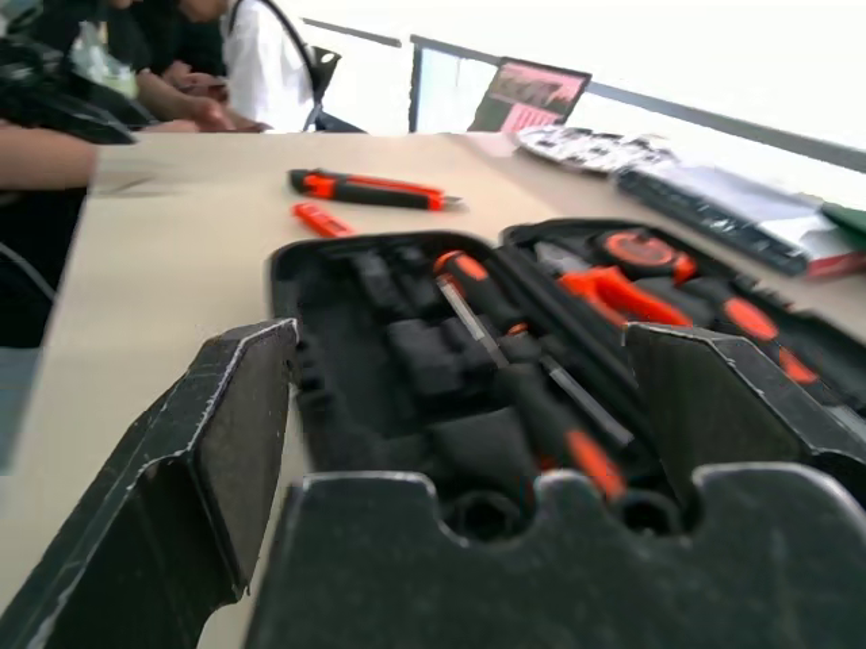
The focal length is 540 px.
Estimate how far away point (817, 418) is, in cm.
6.0
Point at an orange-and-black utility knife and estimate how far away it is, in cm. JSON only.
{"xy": [317, 183], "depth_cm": 46.3}
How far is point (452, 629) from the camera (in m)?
0.04
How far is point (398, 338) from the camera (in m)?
0.26
